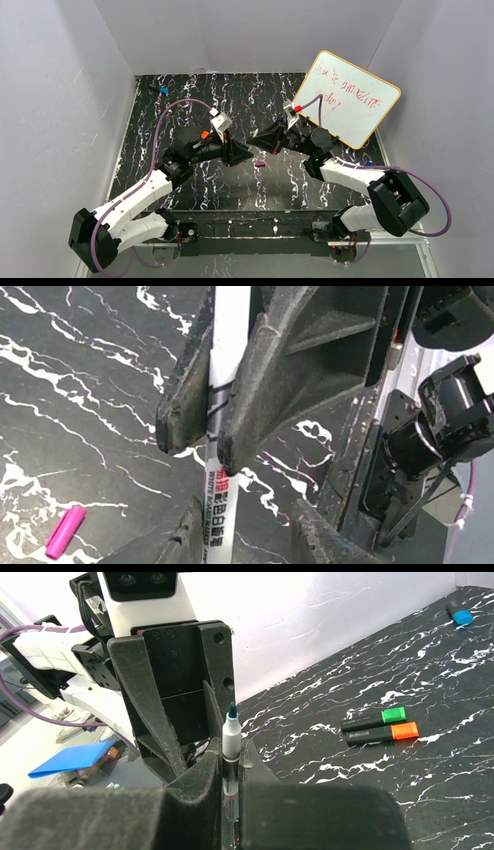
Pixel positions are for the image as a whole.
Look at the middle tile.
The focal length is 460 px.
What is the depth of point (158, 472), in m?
0.402
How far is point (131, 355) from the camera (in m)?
0.449
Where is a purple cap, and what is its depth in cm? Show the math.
Position in the image: (65, 532)
Edges: (48, 558), (80, 505)
Apparent size = √((80 − 48)² + (558 − 505)²) = 62 px
Actual size ≈ 4.4 cm
Depth = focal length × actual size / apparent size = 460 × 4.4 / 62 = 32.6 cm
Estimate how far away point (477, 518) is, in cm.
55.8
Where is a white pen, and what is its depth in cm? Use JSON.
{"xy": [226, 329], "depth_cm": 11.3}
